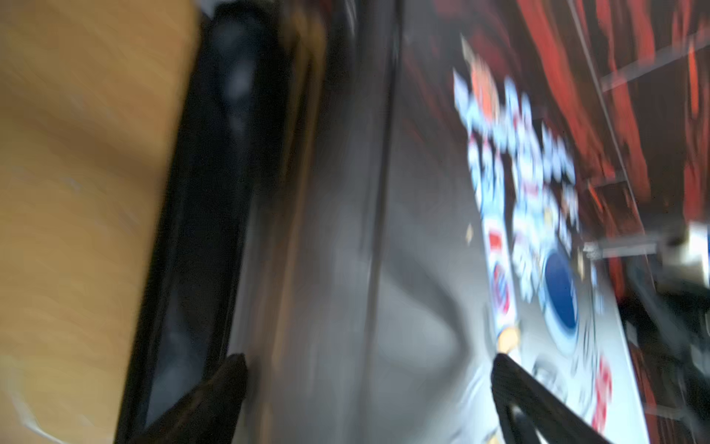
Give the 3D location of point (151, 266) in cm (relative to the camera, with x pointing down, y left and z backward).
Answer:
(3.5, 17.0, -20.5)

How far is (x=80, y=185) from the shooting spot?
0.187 meters

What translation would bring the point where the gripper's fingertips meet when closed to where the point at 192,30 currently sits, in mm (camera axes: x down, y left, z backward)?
(-241, 176, -168)

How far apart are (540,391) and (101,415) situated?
26.5 cm

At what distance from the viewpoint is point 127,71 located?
0.219 meters

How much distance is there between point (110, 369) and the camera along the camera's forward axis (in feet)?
0.587

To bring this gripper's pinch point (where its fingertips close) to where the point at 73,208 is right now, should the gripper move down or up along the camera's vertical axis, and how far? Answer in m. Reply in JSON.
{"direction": "up", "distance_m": 0.060}

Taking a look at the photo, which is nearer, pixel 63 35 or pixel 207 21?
pixel 63 35

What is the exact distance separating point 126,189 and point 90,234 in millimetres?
40

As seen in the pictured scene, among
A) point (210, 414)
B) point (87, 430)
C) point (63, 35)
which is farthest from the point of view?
point (63, 35)

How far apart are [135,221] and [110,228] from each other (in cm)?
1.6

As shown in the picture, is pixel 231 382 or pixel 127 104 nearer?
pixel 231 382

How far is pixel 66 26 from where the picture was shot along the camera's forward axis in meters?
0.199

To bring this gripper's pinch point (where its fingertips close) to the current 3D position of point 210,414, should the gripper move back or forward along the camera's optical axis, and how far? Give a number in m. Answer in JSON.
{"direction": "back", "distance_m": 0.021}

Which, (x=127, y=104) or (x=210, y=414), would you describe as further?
(x=127, y=104)

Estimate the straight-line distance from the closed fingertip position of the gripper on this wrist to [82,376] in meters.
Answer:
0.209

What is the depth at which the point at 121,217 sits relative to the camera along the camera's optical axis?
0.198 m

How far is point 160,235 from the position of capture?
0.699ft

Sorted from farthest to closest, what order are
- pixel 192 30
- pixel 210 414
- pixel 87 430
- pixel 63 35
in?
pixel 192 30 → pixel 63 35 → pixel 87 430 → pixel 210 414

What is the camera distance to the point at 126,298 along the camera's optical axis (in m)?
0.192

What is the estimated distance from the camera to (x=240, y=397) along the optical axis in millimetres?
91

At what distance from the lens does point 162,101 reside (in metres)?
0.233

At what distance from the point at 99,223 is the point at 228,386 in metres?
0.195

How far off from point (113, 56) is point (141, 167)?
9.4 cm

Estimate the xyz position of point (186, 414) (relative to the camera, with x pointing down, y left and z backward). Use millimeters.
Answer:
(48, 46, -66)

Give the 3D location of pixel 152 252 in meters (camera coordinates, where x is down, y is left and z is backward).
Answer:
(0.024, 0.171, -0.208)

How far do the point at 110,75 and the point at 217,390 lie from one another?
271mm
